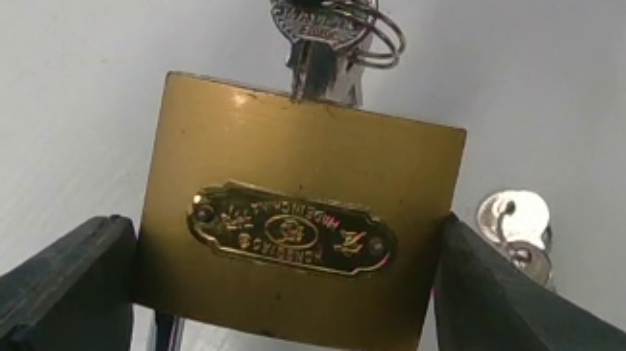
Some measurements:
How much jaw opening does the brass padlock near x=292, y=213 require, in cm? ~5.4 centimeters
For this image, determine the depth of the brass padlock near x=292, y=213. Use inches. ~5.3 inches
